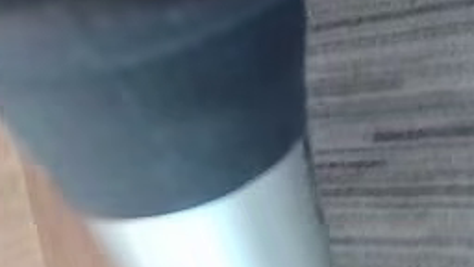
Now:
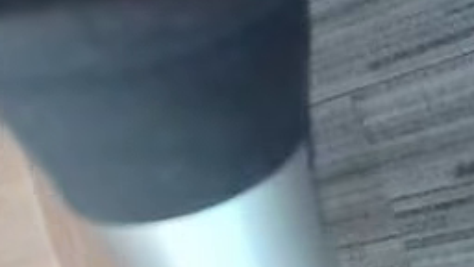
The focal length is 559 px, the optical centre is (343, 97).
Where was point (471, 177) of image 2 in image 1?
[385, 143]
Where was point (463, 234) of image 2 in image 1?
[371, 192]
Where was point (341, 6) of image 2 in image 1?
out of view
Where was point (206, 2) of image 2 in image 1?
on the gripper
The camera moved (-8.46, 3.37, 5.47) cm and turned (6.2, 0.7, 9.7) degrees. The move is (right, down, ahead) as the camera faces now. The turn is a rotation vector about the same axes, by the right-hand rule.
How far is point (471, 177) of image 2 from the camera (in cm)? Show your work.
Match in image 1: (385, 143)
Lens distortion: small
Without the rotation = (385, 143) rotated by (-6.2, -0.7, -9.7) degrees = (391, 197)
Parallax in x = 391 - 471 = -80 px
Pixels from centre = 391 - 343 = 48 px
Depth = (focal length * move right - pixels from centre * move ahead) / parallax = (559 * (-8.46) - 48 * 5.47) / (-80) = (-4729.14 - 262.56) / (-80) = -4991.7 / (-80) = 62.4 cm
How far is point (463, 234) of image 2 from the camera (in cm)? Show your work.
Match in image 1: (371, 192)
Lens distortion: small
Without the rotation = (371, 192) rotated by (-6.2, -0.7, -9.7) degrees = (386, 250)
Parallax in x = 386 - 463 = -77 px
Pixels from centre = 386 - 343 = 43 px
Depth = (focal length * move right - pixels from centre * move ahead) / parallax = (559 * (-8.46) - 43 * 5.47) / (-77) = (-4729.14 - 235.21) / (-77) = -4964.35 / (-77) = 64.5 cm
